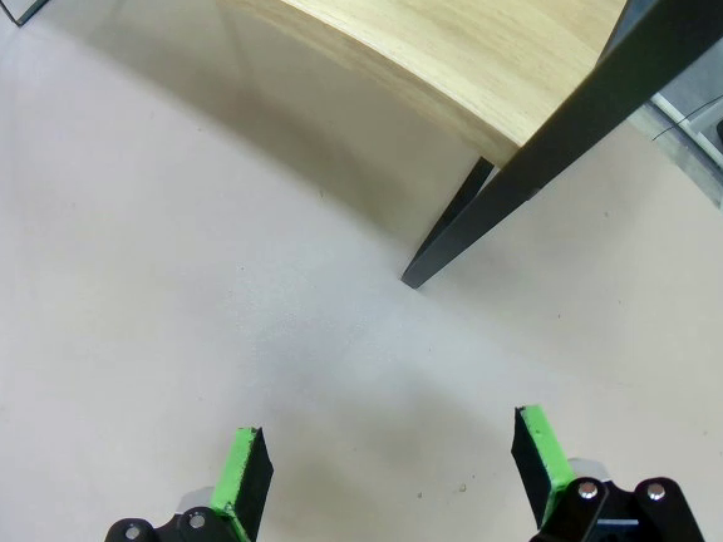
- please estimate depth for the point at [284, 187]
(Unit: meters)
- 0.264 m
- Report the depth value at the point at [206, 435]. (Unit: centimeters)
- 23.0 cm
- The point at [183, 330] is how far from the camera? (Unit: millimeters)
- 241 mm
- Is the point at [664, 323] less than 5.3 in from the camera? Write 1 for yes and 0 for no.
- 0
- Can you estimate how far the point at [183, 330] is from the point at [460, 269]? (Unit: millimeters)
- 164 mm
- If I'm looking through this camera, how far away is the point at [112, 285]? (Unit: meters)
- 0.241 m
